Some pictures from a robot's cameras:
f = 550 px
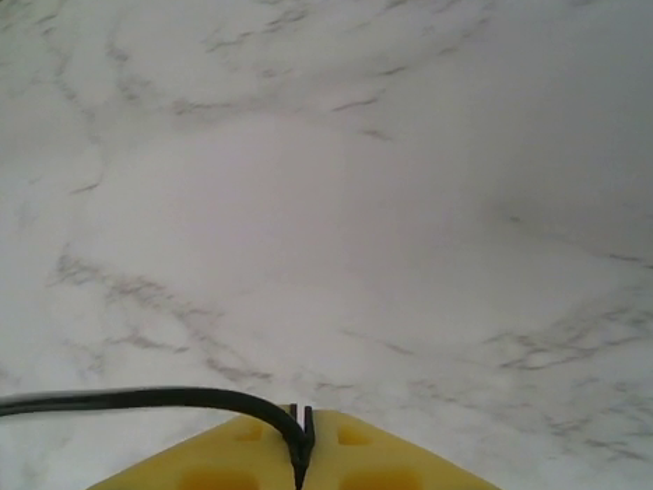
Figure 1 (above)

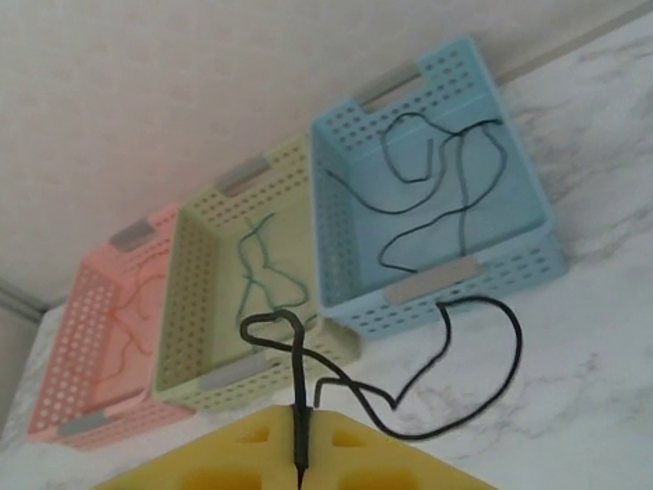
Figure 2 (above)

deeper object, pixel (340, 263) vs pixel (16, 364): pixel (16, 364)
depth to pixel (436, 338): 51.3 cm
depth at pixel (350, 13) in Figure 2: 60.1 cm
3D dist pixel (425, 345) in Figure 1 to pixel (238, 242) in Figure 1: 7.9 cm
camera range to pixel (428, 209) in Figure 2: 59.5 cm
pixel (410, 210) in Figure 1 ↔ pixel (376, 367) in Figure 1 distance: 5.2 cm
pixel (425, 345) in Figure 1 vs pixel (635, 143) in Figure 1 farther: pixel (425, 345) in Figure 1
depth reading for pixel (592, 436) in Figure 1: 15.5 cm
